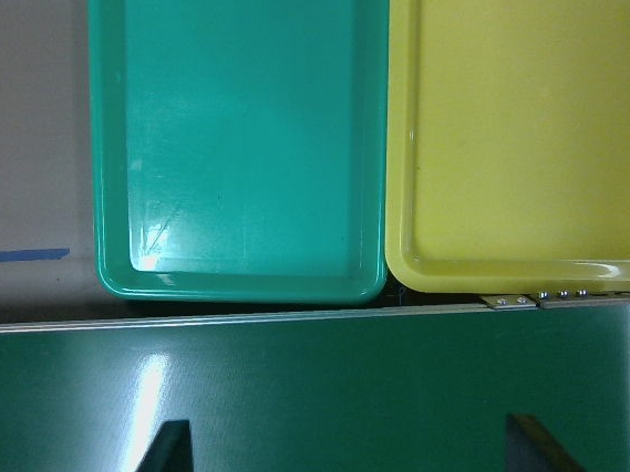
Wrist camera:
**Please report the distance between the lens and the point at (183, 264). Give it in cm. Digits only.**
46.5

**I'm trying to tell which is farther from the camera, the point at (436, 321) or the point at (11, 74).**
point at (11, 74)

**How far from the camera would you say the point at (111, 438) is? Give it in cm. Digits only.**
41.2

